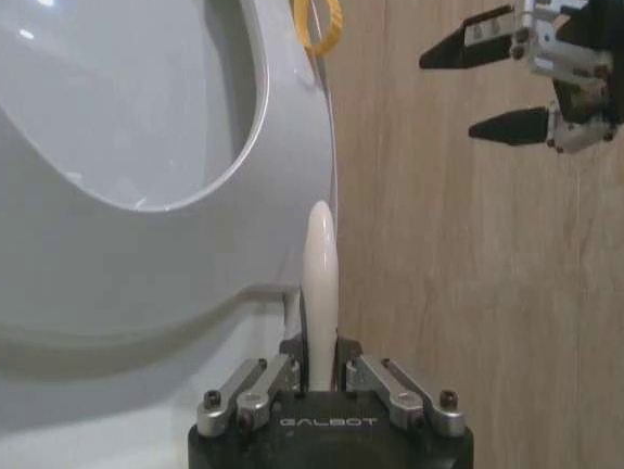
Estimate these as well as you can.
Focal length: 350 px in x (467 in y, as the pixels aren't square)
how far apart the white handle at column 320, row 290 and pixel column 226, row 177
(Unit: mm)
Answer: approximately 115 millimetres
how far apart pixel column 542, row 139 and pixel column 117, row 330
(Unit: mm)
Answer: approximately 342 millimetres
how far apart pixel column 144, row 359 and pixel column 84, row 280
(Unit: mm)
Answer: approximately 71 millimetres
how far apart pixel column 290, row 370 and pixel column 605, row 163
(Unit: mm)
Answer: approximately 490 millimetres
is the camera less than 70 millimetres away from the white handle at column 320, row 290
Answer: no
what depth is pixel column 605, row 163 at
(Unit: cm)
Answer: approximately 44.5 centimetres
